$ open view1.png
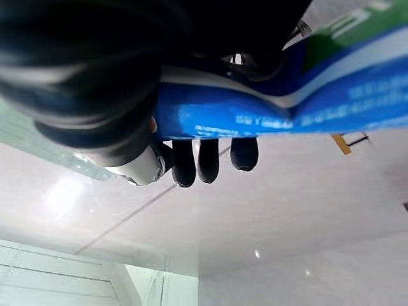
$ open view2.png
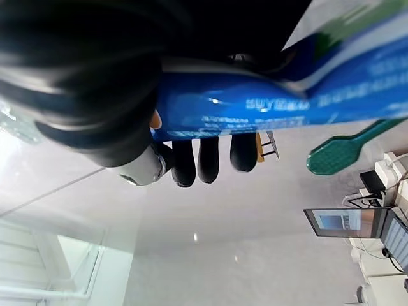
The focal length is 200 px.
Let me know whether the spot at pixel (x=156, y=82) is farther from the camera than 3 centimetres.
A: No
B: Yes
B
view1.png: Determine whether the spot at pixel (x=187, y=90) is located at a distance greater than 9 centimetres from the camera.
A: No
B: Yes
A
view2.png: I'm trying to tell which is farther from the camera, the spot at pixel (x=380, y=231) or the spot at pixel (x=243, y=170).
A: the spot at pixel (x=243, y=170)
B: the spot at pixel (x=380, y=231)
B
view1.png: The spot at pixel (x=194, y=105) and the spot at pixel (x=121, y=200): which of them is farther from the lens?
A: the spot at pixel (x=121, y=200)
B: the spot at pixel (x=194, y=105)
A
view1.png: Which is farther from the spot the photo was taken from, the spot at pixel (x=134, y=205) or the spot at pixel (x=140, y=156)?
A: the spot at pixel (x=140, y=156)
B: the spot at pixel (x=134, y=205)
B
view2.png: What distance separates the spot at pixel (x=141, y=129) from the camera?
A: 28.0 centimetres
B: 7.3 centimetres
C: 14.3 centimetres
B
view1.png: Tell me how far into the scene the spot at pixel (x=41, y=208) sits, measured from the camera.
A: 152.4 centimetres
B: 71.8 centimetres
B
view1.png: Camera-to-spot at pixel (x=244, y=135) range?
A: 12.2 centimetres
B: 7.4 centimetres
B
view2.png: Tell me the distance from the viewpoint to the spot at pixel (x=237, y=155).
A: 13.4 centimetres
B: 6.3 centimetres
A
